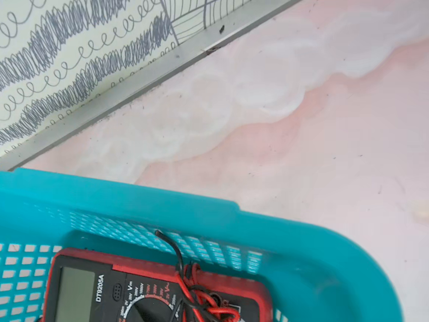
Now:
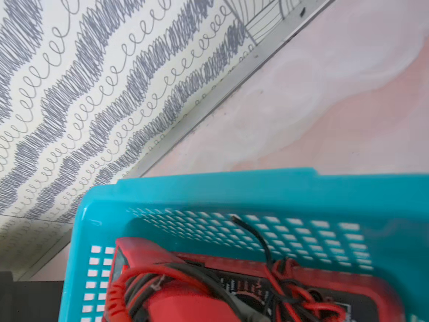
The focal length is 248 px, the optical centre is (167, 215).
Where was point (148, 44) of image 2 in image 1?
[63, 3]
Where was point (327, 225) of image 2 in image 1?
[238, 250]
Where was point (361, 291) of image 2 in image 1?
[249, 295]
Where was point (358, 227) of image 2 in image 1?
[261, 255]
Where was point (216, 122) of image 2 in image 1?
[133, 114]
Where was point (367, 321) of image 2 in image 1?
[251, 318]
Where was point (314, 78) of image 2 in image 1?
[226, 98]
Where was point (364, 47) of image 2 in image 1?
[266, 83]
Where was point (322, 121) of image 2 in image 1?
[229, 140]
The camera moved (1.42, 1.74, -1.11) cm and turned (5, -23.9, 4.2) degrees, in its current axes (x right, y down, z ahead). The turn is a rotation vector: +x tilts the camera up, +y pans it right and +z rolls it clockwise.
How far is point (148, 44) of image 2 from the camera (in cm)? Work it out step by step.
Same point in image 1: (63, 3)
Lens distortion: small, but non-square pixels can throw off triangulation
Depth by eye ≈ 23.4 cm
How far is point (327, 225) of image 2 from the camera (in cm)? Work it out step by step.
Same point in image 1: (238, 250)
Lens distortion: small
Without the rotation = (238, 250) rotated by (-5, 23.9, -4.2) degrees = (381, 273)
Shift in x = 381 − 327 = 54 px
Pixels from centre = 381 − 167 = 214 px
Depth = (focal length × move right − pixels from centre × move ahead) ÷ shift = (248 × 1.42 − 214 × (-1.11)) ÷ 54 = (352.16 − (-237.54)) ÷ 54 = 589.7 ÷ 54 = 10.9 cm
